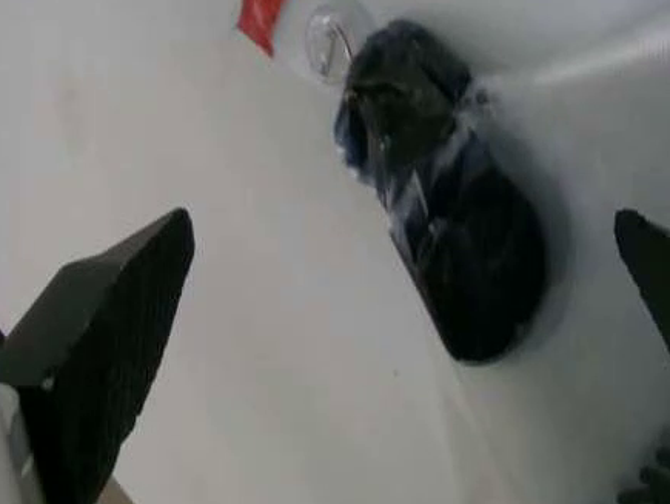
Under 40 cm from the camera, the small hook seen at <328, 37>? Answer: Yes.
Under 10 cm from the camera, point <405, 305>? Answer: No.
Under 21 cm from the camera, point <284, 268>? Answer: No.
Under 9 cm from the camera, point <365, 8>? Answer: No.
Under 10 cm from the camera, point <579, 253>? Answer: No.
